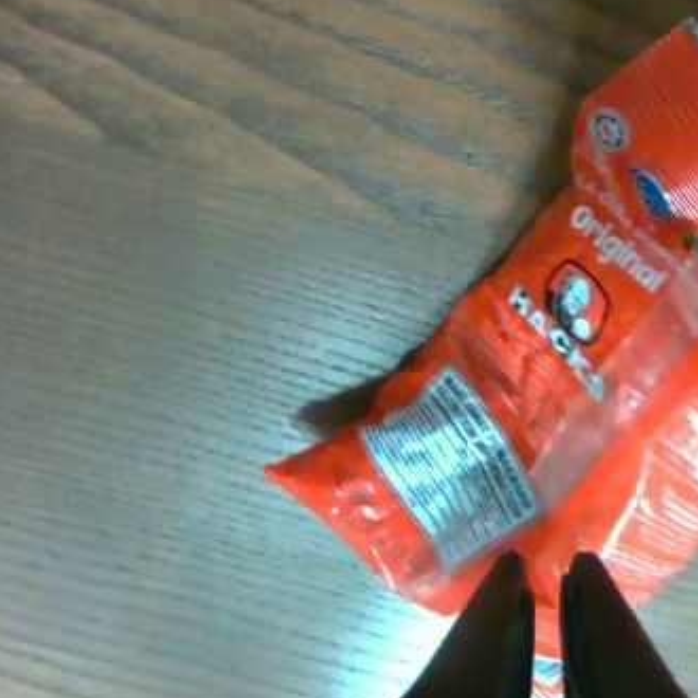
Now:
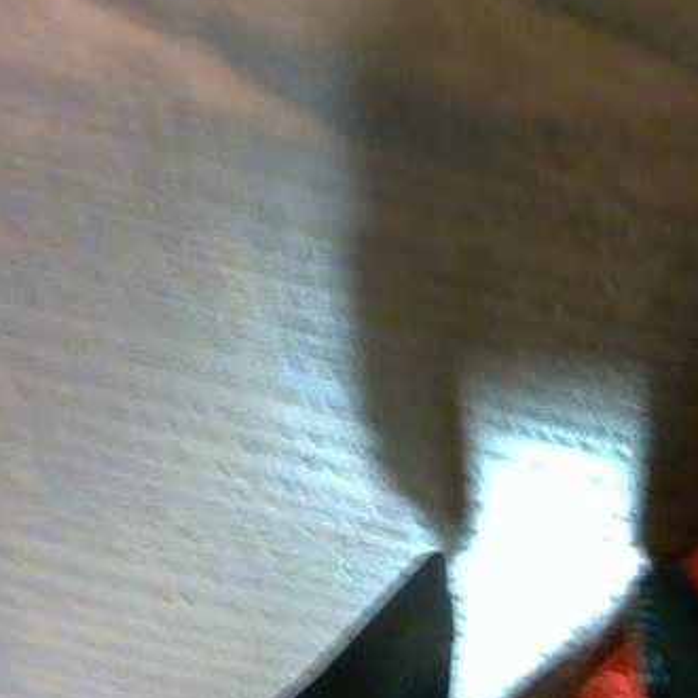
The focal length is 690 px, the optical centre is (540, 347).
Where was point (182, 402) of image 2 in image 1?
[307, 347]
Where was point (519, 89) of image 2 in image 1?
[478, 207]
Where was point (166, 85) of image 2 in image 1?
[322, 198]
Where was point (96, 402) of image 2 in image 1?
[262, 346]
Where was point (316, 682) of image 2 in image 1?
on the gripper
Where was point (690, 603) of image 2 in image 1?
on the gripper
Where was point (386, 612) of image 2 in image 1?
on the gripper
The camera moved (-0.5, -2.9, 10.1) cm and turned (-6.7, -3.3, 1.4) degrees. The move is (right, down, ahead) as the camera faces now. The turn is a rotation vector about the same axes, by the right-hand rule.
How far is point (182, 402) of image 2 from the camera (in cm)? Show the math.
Match in image 1: (307, 347)
Lens distortion: small
With the camera's turn undone = (307, 347) rotated by (6.7, 3.3, -1.4) degrees = (348, 272)
Disparity in x = 348 - 182 = 166 px
Pixels from centre = 348 - 540 = -192 px
Depth = (focal length × move right - pixels from centre × move ahead) / disparity = (690 × (-0.5) - (-192) × 10.1) / 166 = (-345 - (-1939.2)) / 166 = 1594.2 / 166 = 9.6 cm
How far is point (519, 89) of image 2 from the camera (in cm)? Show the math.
Match in image 1: (478, 207)
Lens distortion: small
With the camera's turn undone = (478, 207) rotated by (6.7, 3.3, -1.4) degrees = (512, 122)
Disparity in y = 122 - 89 = 33 px
Pixels from centre = 122 - 347 = -225 px
Depth = (focal length × move down - pixels from centre × move ahead) / disparity = (690 × (-2.9) - (-225) × 10.1) / 33 = (-2001 - (-2272.5)) / 33 = 271.5 / 33 = 8.2 cm
